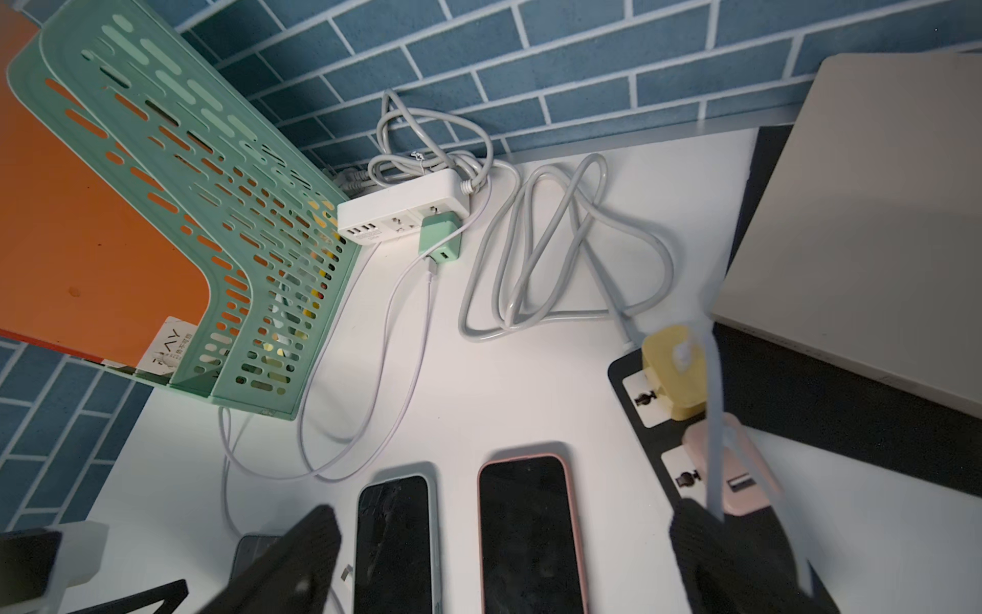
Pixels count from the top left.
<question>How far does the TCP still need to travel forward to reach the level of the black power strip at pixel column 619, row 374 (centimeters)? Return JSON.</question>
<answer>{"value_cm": 14.1}</answer>
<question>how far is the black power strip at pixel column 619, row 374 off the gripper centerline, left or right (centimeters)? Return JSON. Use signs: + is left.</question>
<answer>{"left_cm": -8.6}</answer>
